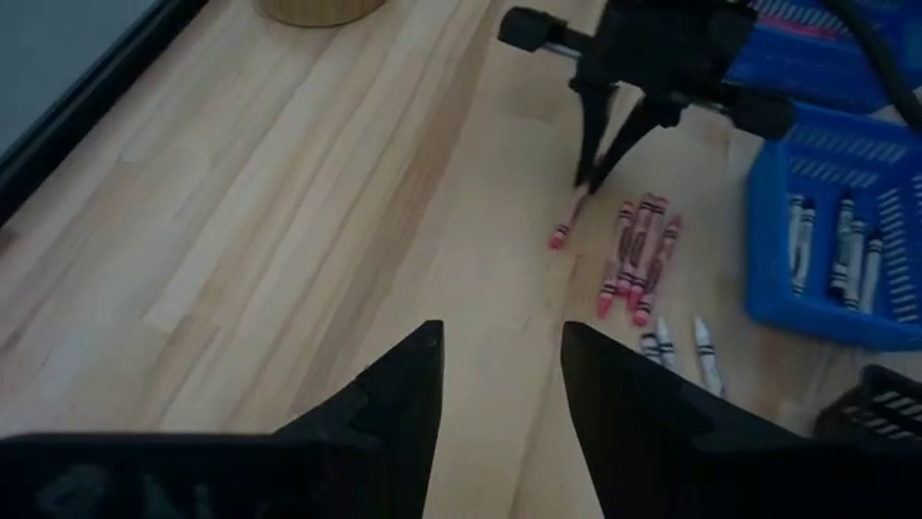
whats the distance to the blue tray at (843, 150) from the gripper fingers ~35.0 cm
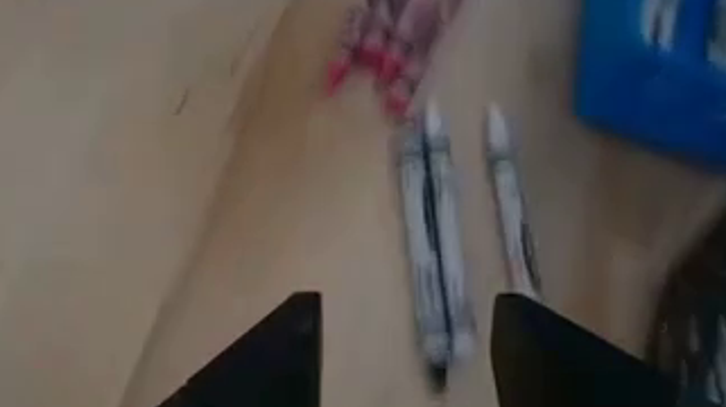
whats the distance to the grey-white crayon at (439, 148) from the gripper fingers ~15.6 cm
